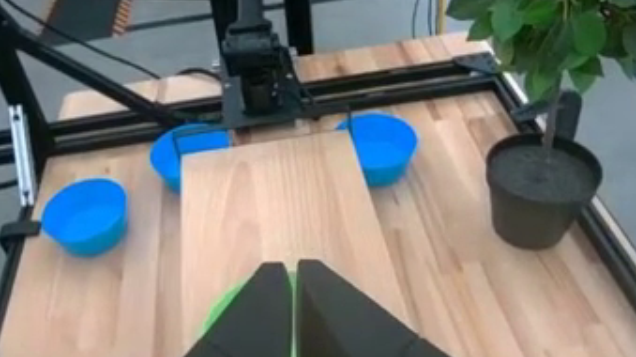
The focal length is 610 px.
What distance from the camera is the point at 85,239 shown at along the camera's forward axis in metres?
0.745

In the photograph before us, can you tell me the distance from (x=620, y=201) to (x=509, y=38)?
1605 mm

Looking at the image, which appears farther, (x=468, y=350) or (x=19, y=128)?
(x=19, y=128)

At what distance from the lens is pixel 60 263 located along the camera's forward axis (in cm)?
77.5

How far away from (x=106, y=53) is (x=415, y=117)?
208.1 centimetres

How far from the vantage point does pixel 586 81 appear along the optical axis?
0.540m

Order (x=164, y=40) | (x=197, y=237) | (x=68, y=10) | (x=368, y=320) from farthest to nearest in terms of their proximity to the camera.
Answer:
(x=68, y=10)
(x=164, y=40)
(x=197, y=237)
(x=368, y=320)

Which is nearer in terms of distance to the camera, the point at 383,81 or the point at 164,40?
the point at 383,81

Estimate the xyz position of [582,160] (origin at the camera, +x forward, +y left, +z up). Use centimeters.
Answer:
(74.0, -29.8, 2.0)

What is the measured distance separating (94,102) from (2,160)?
0.184 meters

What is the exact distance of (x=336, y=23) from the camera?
8.999 ft

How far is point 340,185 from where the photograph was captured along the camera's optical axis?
0.651m

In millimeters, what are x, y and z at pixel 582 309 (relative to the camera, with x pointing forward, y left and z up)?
(699, -283, -141)

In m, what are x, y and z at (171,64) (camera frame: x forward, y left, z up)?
(2.617, 0.647, 0.499)

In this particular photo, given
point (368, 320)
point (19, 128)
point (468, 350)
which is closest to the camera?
point (368, 320)

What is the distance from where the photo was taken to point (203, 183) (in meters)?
0.657

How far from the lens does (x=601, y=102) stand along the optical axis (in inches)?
90.02

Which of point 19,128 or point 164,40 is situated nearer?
point 19,128

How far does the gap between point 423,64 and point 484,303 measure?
46.2 cm

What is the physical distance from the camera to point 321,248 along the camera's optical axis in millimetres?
588

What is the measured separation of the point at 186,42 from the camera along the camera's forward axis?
2.747 m

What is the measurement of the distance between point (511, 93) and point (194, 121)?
0.484 m

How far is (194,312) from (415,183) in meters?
0.415
